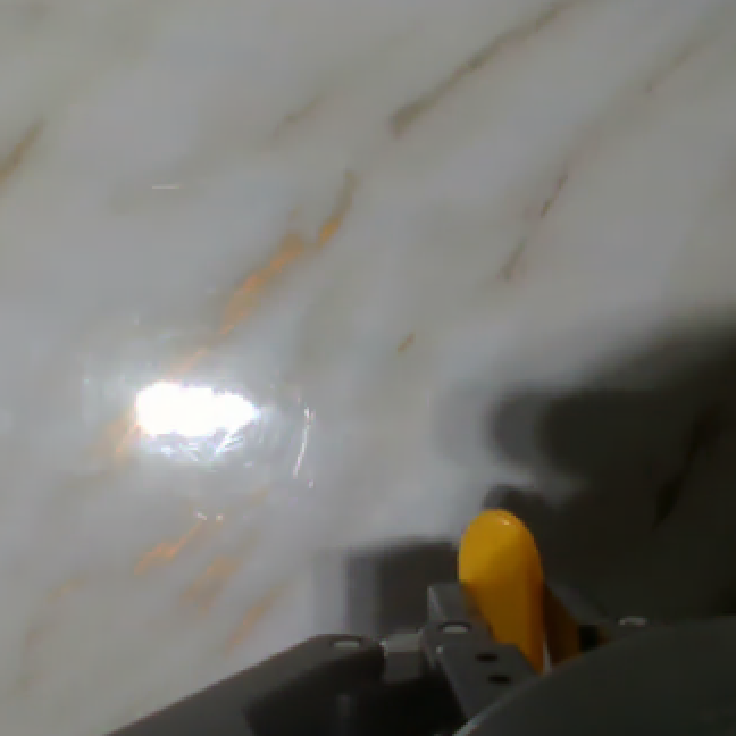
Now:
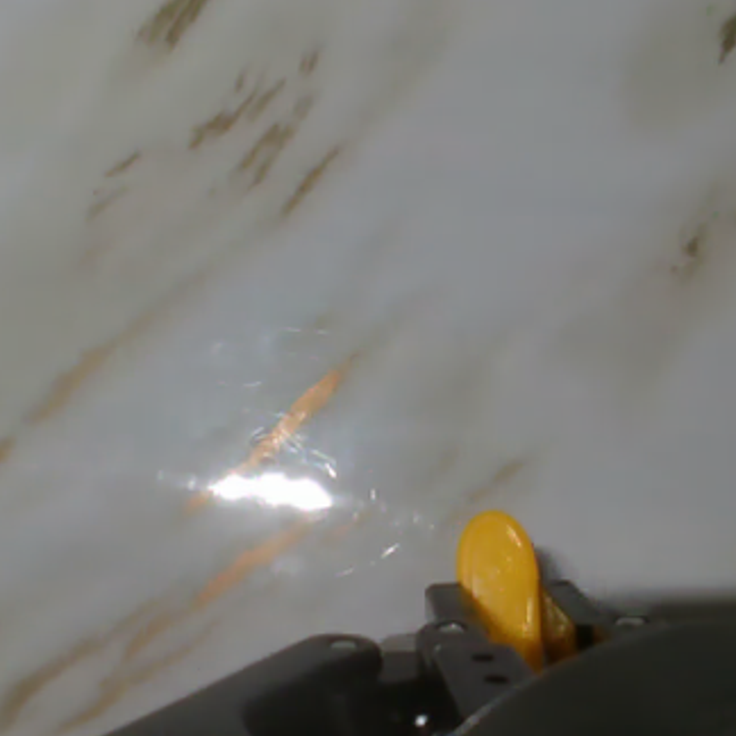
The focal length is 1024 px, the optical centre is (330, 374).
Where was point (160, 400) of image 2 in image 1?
out of view
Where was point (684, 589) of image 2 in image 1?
out of view
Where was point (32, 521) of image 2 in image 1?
out of view
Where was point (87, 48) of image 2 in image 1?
[28, 459]
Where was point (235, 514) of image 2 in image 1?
out of view
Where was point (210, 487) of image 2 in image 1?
out of view
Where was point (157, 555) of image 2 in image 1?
out of view
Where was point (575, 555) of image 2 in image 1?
out of view
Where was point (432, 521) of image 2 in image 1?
out of view
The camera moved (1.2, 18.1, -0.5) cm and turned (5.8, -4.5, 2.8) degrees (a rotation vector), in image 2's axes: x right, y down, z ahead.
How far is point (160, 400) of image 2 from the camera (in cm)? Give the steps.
Match in image 1: out of view, so can't triangulate
Depth ≈ 33.3 cm
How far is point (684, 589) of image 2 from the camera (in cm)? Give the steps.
Match in image 1: out of view, so can't triangulate
Depth ≈ 30.8 cm
